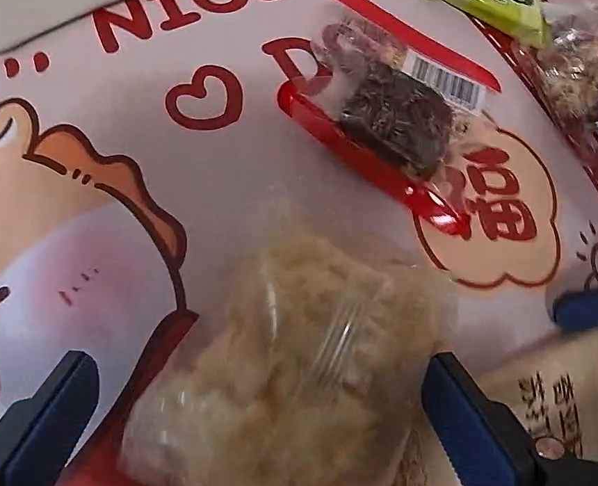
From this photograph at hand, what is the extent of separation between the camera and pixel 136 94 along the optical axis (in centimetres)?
14.6

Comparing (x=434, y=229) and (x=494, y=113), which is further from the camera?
(x=494, y=113)

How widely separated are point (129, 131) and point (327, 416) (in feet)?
0.378

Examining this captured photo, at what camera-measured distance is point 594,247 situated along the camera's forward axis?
162mm

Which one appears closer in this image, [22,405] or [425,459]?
[22,405]

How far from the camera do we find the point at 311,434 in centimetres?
9.4

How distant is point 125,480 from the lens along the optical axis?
107 mm

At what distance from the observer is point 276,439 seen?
0.092 metres

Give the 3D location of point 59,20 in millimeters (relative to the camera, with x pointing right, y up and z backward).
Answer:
(-102, 98, -146)

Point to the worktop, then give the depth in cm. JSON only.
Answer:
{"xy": [119, 159], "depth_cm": 13.8}

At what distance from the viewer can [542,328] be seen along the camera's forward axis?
5.71 inches

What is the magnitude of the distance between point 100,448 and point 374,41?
7.34 inches

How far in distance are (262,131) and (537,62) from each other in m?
0.145

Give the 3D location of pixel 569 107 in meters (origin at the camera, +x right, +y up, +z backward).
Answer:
(0.129, 0.063, -0.166)

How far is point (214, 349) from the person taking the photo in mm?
101

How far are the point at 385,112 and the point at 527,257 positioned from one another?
0.080m

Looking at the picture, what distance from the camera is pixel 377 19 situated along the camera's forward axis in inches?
6.42

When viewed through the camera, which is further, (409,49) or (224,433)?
(409,49)
